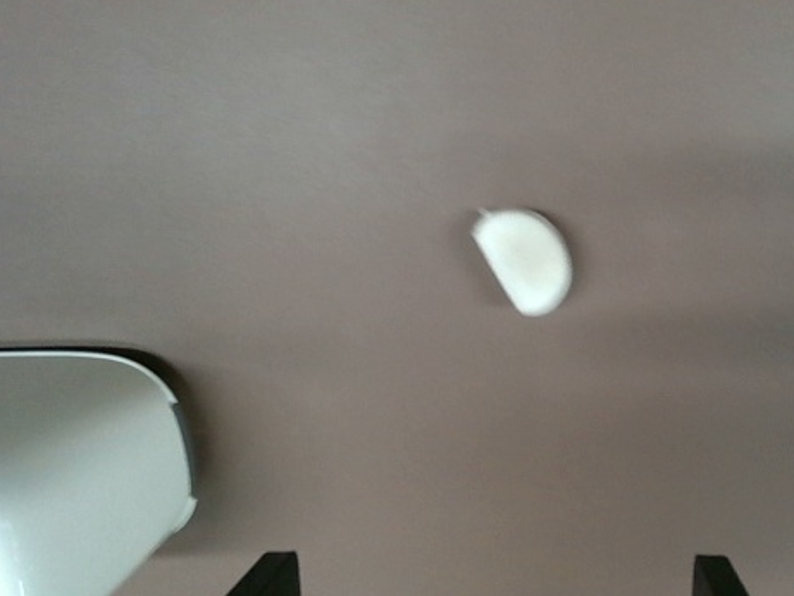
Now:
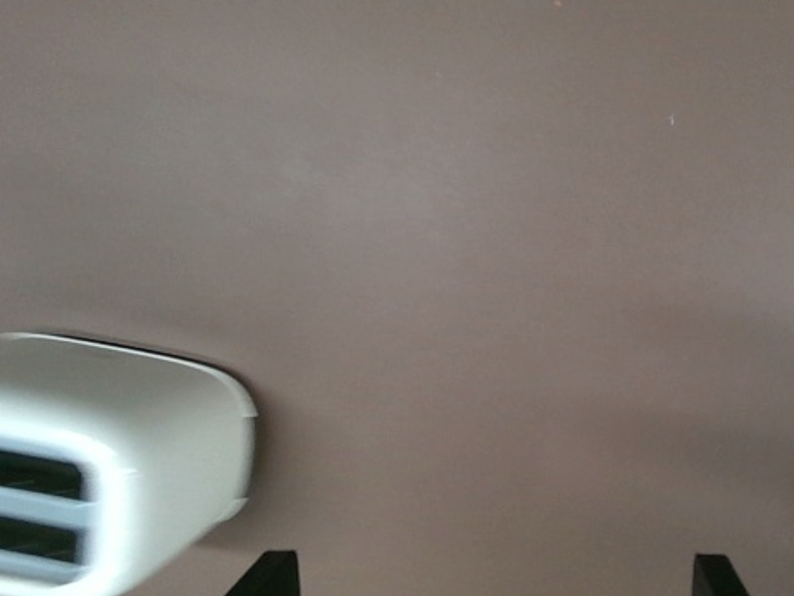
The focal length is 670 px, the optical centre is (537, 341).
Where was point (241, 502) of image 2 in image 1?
[194, 502]
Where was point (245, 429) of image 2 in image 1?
[174, 417]
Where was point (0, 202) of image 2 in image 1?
out of view
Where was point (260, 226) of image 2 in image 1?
[111, 159]
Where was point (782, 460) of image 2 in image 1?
out of view
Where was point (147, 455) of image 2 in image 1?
[8, 489]
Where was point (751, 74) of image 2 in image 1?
out of view
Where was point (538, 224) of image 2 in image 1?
[465, 74]
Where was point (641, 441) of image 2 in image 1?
[658, 329]
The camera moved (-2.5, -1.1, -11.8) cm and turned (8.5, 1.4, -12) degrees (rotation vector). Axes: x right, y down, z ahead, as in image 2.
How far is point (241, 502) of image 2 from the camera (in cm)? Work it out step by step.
Same point in image 1: (194, 502)
Lens distortion: small
Corrected for the turn = (194, 502) rotated by (-8.5, -1.4, 12) degrees = (121, 531)
Parallax in x = 121 - 241 = -120 px
Pixels from centre = 121 - 537 = -416 px
Depth = (focal length * move right - pixels from centre * move ahead) / parallax = (670 * (-2.5) - (-416) * (-11.8)) / (-120) = (-1675 - 4908.8) / (-120) = -6583.8 / (-120) = 54.9 cm
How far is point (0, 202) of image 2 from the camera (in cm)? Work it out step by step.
Same point in image 1: out of view, so can't triangulate
Estimated depth ≈ 52.4 cm
